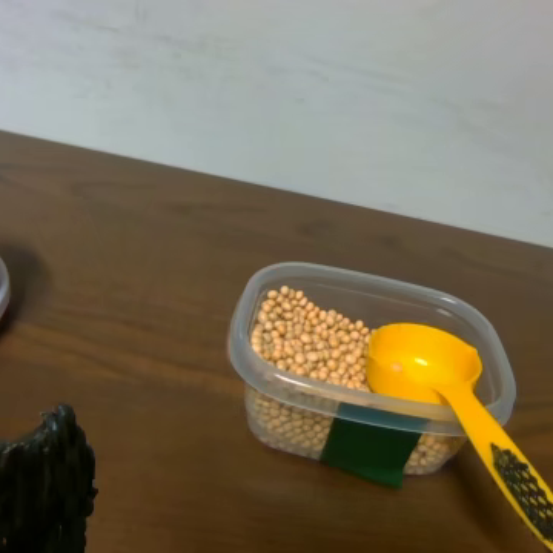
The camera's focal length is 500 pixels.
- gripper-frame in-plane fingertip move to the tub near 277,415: left 1 inch; down 4 inches
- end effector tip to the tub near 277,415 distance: 7 inches
